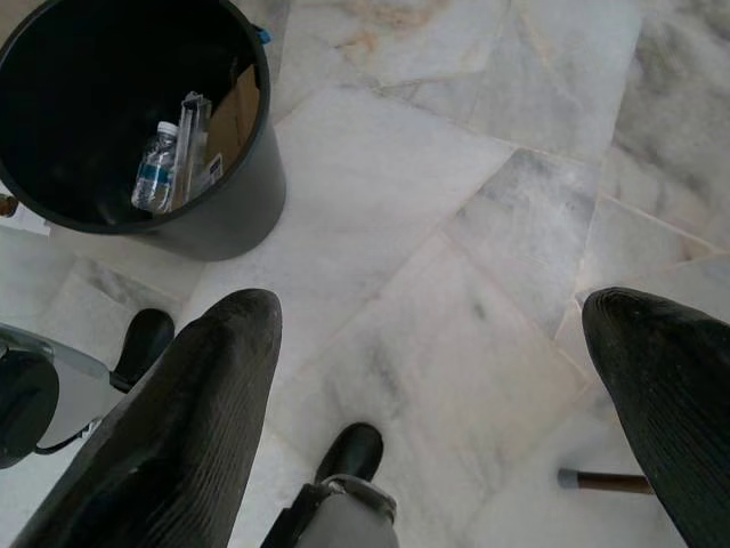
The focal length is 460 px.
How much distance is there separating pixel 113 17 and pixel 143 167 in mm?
204

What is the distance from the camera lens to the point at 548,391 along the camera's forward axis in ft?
2.141

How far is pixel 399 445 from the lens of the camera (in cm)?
64.2

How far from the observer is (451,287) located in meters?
0.684

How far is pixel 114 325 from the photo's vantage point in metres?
0.685

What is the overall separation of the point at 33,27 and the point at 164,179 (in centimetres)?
23.1

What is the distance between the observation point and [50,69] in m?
0.514

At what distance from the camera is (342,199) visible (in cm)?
71.3

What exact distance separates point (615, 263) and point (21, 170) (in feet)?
2.521

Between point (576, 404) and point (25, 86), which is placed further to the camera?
point (576, 404)

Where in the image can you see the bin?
(228, 206)

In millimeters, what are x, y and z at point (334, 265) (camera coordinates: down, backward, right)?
(-9, -693, -44)

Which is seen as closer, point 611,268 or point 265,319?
point 265,319

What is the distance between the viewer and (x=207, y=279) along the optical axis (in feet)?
2.275

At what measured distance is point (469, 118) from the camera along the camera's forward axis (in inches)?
29.01

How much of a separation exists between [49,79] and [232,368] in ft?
1.983

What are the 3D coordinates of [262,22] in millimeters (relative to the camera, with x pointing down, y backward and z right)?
(-422, -774, -171)

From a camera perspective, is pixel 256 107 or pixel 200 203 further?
pixel 256 107
